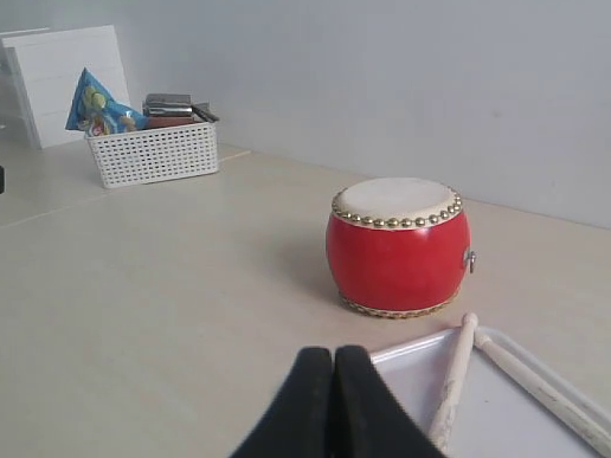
In a vertically flipped version of this photo, is the drum on the left or right?

right

Gust hitting the drum on its centre-facing side: would it move left or right in the photo?

right

